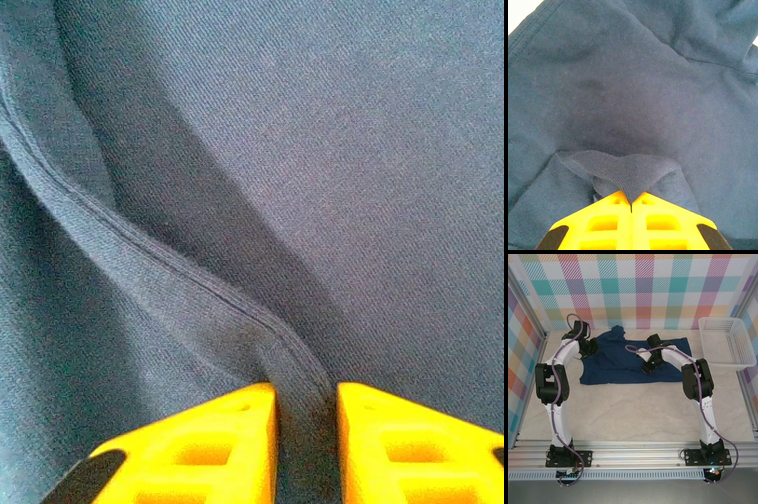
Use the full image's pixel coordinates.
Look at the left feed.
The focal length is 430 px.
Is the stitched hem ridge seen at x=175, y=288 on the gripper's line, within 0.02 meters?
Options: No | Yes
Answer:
No
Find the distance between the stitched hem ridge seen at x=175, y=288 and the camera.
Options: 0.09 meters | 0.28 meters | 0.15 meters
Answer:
0.09 meters
